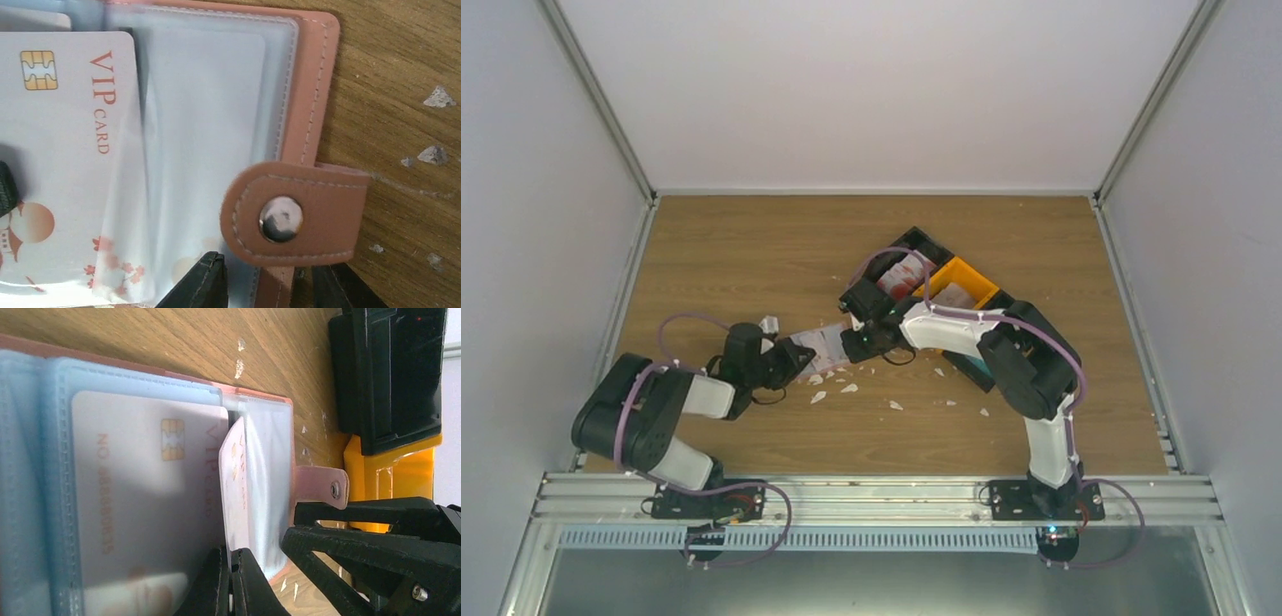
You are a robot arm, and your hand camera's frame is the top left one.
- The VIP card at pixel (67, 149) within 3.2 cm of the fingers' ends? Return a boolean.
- False
